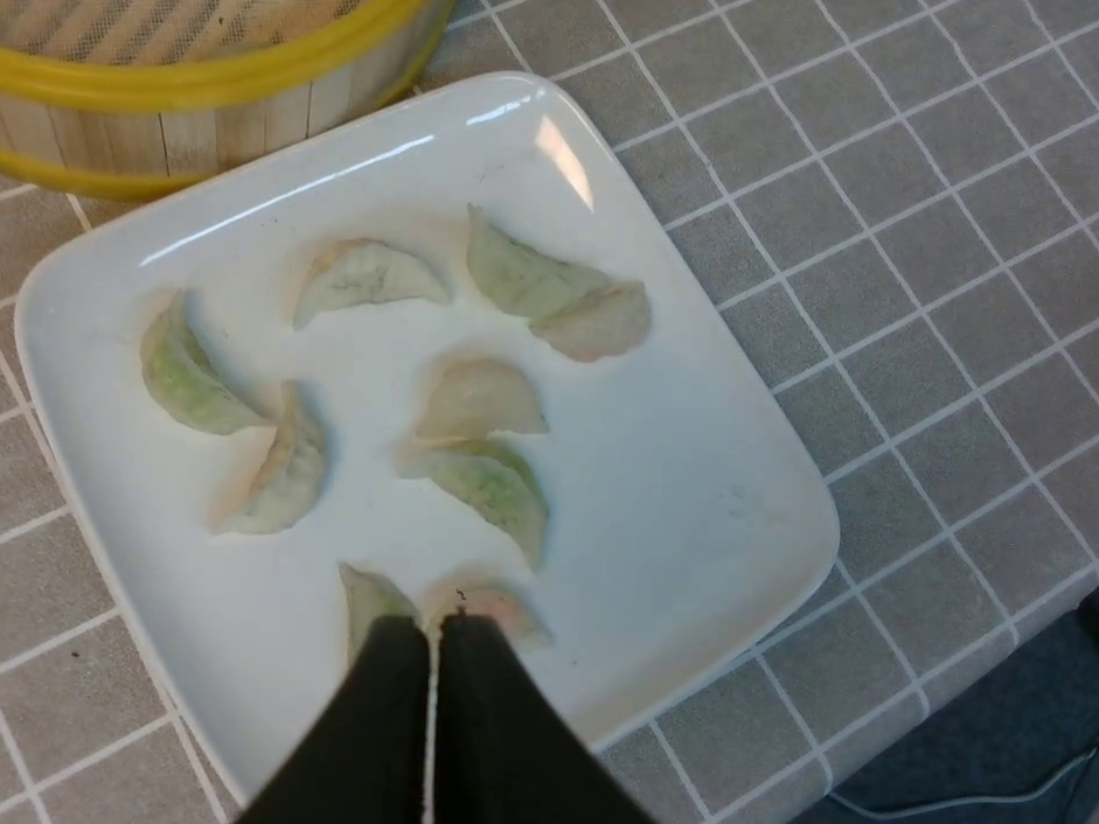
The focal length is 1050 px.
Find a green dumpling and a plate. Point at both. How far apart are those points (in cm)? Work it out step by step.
Green dumpling: at (189, 391), depth ≈ 35.4 cm
Plate: at (693, 537), depth ≈ 38.9 cm
Difference across the image ≈ 18.6 cm
Depth difference = 38.9 - 35.4 = 3.5 cm
Straight-line distance = √(difference across the image² + depth difference²) = √(18.6² + 3.5²) = 18.9 cm
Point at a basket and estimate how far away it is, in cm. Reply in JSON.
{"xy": [106, 93], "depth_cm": 33.9}
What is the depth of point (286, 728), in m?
0.35
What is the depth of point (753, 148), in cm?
45.4
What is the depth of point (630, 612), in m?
0.38
